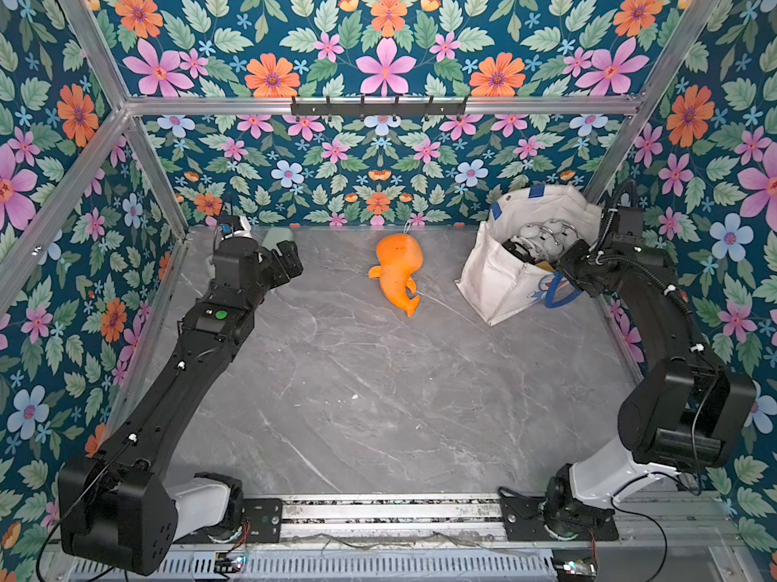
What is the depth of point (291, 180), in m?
1.144
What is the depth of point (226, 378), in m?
0.943
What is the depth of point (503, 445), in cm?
84.7
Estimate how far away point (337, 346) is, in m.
0.990
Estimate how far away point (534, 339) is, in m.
1.001
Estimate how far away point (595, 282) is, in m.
0.740
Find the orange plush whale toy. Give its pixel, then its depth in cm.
(399, 256), 105.4 cm
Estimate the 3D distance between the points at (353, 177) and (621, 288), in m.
0.720
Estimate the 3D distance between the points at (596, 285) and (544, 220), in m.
0.331
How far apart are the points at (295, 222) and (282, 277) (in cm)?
56.2
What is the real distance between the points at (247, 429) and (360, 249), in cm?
56.2
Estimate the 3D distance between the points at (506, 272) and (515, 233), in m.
0.233
